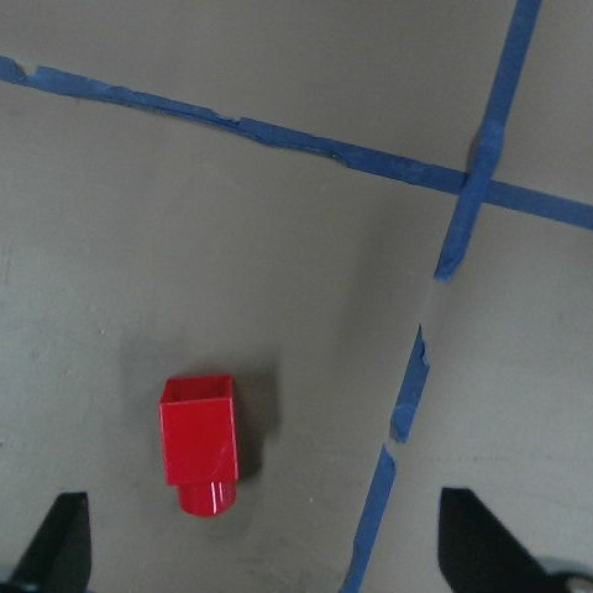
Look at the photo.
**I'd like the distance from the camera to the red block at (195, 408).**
23.7 cm

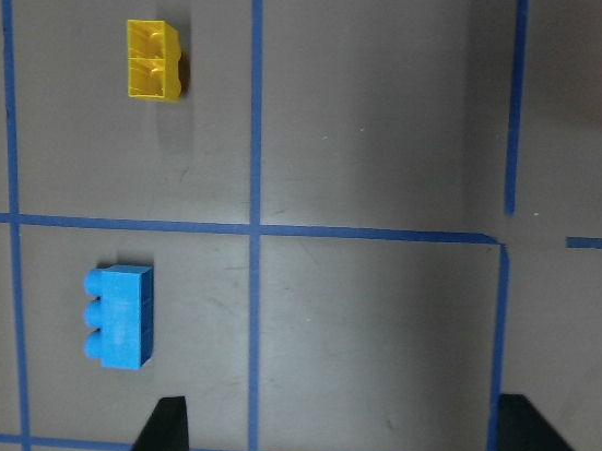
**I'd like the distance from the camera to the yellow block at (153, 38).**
44.5 cm

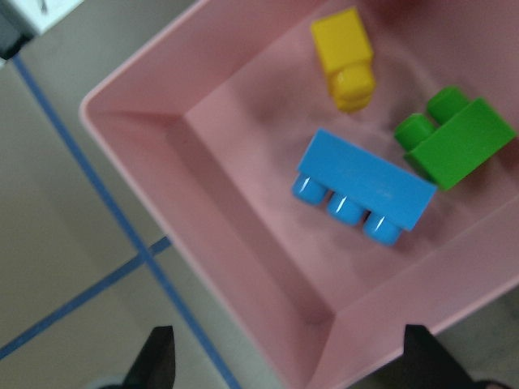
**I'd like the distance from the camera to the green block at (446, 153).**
27.4 cm

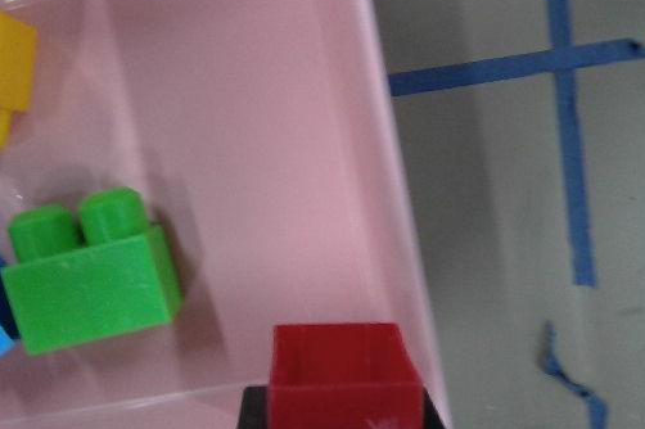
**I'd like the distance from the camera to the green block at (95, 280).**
25.0 cm

